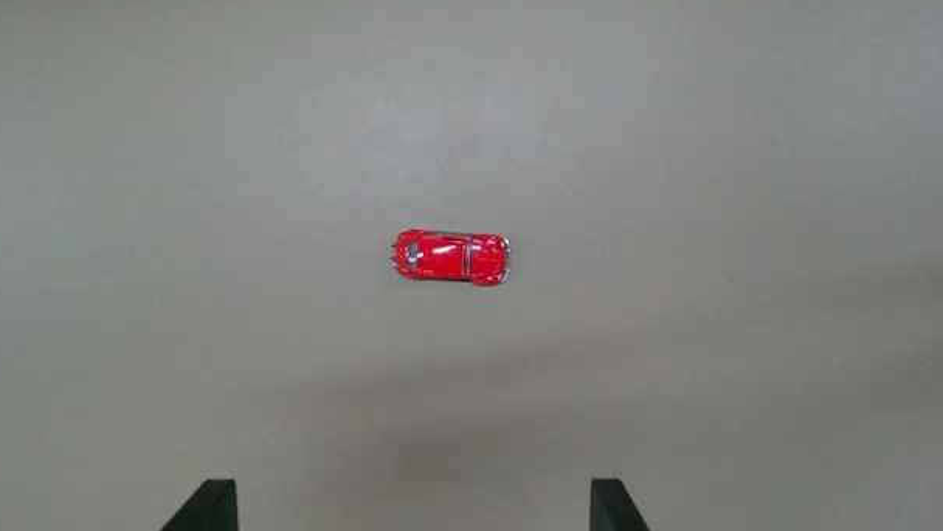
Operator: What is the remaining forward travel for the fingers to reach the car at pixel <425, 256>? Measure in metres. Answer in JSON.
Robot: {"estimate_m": 0.383}
